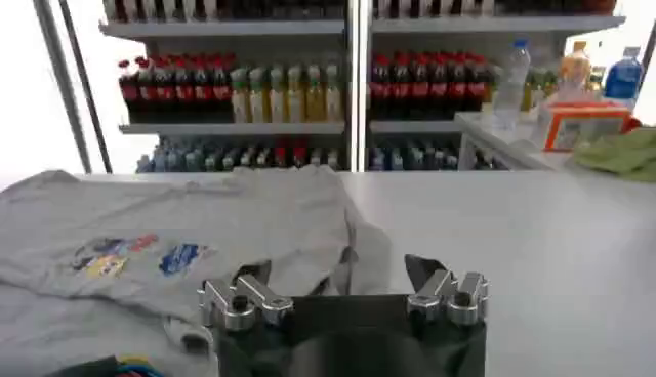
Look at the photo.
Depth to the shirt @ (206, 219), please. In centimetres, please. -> Roughly 44.3 cm.
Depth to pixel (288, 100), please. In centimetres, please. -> Roughly 129.5 cm.
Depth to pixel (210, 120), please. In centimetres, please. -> Roughly 132.2 cm.
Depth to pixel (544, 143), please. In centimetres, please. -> Roughly 73.2 cm.
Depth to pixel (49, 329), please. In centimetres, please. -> Roughly 26.9 cm.
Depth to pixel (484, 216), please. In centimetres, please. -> Roughly 44.9 cm.
